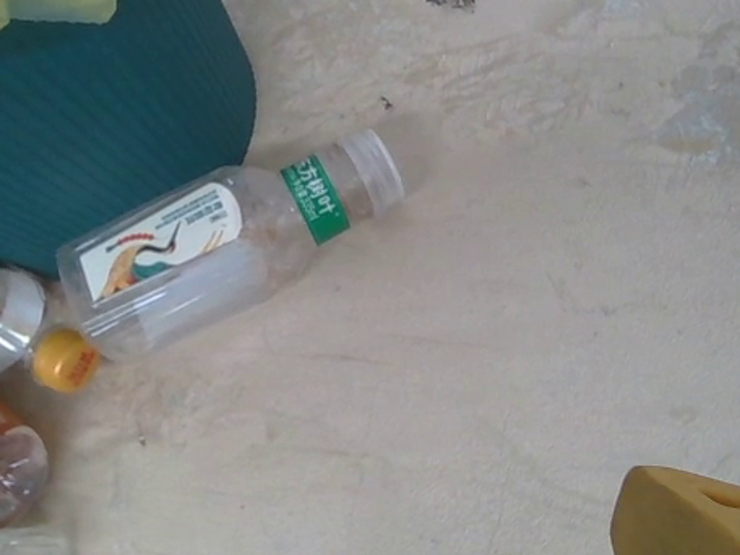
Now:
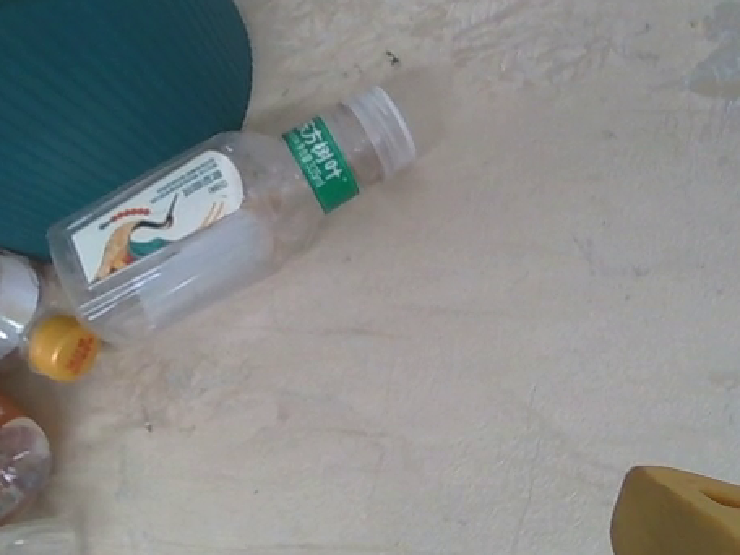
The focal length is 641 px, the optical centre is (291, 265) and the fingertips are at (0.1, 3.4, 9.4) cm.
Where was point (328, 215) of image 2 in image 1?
[320, 247]
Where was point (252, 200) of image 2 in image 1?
[250, 230]
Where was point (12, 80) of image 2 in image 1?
[34, 113]
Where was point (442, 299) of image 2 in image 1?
[424, 329]
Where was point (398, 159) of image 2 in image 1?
[387, 198]
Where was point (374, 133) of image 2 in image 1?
[365, 173]
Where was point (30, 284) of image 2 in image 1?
[36, 300]
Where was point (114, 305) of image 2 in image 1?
[116, 323]
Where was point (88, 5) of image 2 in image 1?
[106, 47]
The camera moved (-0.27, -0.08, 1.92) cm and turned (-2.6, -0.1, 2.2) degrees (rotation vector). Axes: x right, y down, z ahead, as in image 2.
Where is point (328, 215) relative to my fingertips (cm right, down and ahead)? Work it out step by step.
Match in image 1: (320, 247)
Lens distortion: small
Without the rotation = (320, 247) rotated by (2.6, 0.1, -2.2) degrees = (320, 217)
Shift in x = 320 − 328 = -8 px, too small to triangulate
Depth by eye ≈ 31.0 cm
Right of the camera = (x − centre x) × depth / focal length = (328 − 291) × 31.0 / 641 = 1.8 cm
Down from the camera = (y − centre y) × depth / focal length = (215 − 265) × 31.0 / 641 = -2.4 cm
From the fingertips = (right, down, depth) − fingertips = (1.8, -2.4, 31.0) − (0.1, 3.4, 9.4) = (1.7, -5.8, 21.6) cm
Is that point where the fingertips would close? no
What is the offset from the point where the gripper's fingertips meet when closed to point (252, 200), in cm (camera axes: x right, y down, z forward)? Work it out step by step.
Match in image 1: (250, 230)
Lens distortion: small
Without the rotation = (250, 230) rotated by (2.6, 0.1, -2.2) degrees = (249, 202)
Shift in x = 249 − 252 = -3 px, too small to triangulate
Depth by eye ≈ 26.6 cm
Right of the camera = (x − centre x) × depth / focal length = (252 − 291) × 26.6 / 641 = -1.6 cm
Down from the camera = (y − centre y) × depth / focal length = (200 − 265) × 26.6 / 641 = -2.7 cm
From the fingertips = (right, down, depth) − fingertips = (-1.6, -2.7, 26.6) − (0.1, 3.4, 9.4) = (-1.7, -6.1, 17.2) cm
Is that point where the fingertips would close? no
